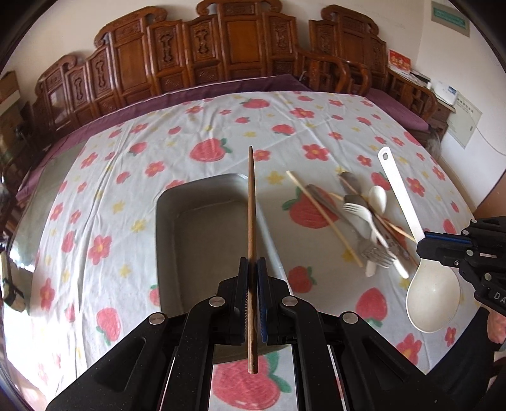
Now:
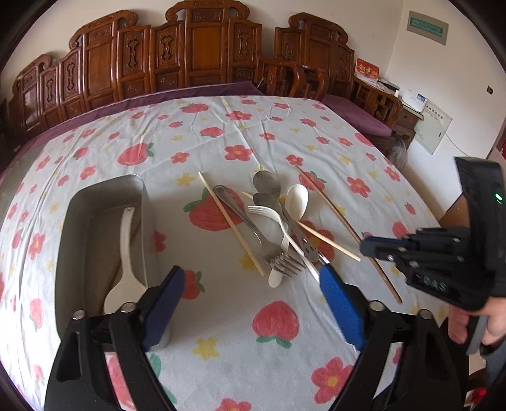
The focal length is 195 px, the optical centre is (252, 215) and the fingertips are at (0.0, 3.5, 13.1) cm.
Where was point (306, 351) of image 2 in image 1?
[392, 328]
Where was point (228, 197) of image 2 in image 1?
[321, 196]
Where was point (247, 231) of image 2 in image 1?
[344, 227]
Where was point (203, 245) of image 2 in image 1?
[309, 242]
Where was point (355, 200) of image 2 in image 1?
[416, 199]
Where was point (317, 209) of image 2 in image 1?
[391, 207]
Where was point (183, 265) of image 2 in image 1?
[293, 261]
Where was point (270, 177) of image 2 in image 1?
[354, 178]
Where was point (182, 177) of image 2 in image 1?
[271, 175]
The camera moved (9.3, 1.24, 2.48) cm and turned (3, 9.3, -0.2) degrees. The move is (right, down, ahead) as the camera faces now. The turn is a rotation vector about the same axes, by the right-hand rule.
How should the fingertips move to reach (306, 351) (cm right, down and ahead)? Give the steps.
Match in image 1: (392, 328)
Lens distortion: too large to triangulate
Depth ≈ 16.4 cm
Right of the camera ≈ 5.7 cm
Down from the camera ≈ 14.4 cm
Offset = (right, down, depth) - fingertips = (5.7, 14.4, 16.4) - (0.0, 3.5, 13.1) = (5.7, 10.9, 3.3) cm
If I closed now, would that point be between the fingertips? no
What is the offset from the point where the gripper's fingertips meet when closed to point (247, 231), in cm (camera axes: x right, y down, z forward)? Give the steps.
Match in image 1: (344, 227)
Lens distortion: too large to triangulate
Depth ≈ 25.0 cm
Right of the camera = (x - centre x) · depth / focal length = (247 - 252) · 25.0 / 195 = -0.6 cm
Down from the camera = (y - centre y) · depth / focal length = (231 - 215) · 25.0 / 195 = 2.1 cm
Offset = (right, down, depth) - fingertips = (-0.6, 2.1, 25.0) - (0.0, 3.5, 13.1) = (-0.6, -1.4, 11.9) cm
If I closed now, would that point be between the fingertips? no
